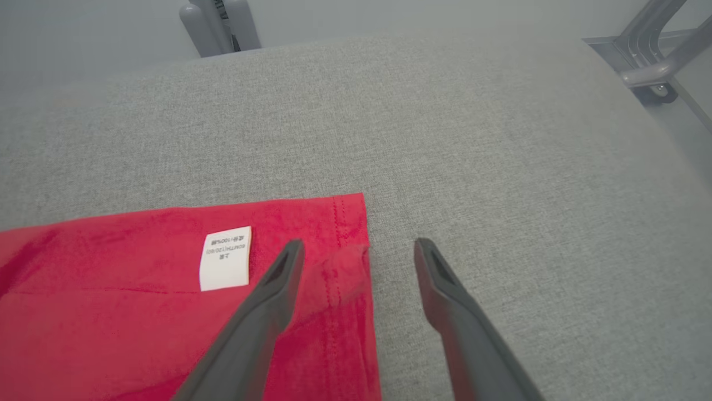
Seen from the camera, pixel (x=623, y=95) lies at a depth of 22.6 centimeters.
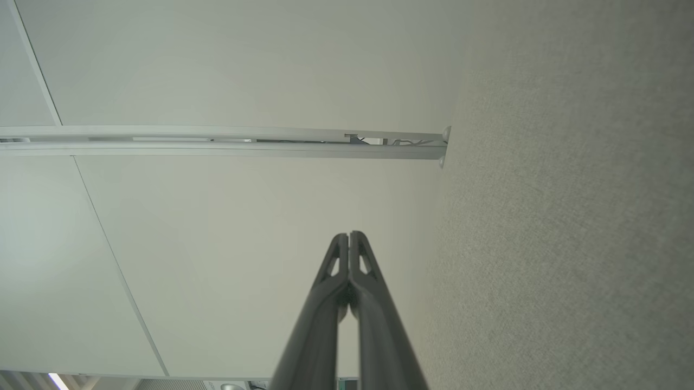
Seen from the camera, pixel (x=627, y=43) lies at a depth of 13.4 centimeters.
